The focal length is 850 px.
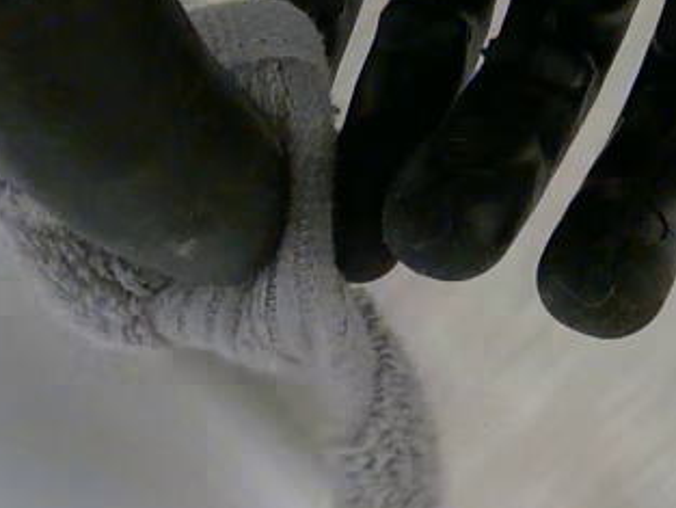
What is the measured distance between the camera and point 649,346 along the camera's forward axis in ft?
1.742

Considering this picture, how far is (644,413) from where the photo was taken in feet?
1.742

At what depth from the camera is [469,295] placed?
580 millimetres

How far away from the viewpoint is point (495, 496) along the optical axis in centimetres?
57.0

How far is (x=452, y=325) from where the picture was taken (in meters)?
0.585

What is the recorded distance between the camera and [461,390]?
1.908 ft
